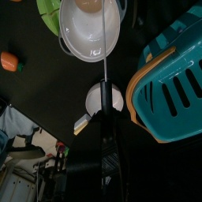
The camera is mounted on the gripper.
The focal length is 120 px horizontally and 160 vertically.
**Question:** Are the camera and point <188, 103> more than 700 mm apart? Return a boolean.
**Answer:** false

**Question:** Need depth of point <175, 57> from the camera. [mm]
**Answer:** 183

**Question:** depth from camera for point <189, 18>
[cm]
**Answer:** 22.1

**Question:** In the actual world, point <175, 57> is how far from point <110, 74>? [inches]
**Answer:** 7.6

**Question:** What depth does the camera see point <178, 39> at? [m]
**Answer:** 0.192

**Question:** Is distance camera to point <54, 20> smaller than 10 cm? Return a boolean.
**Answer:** false

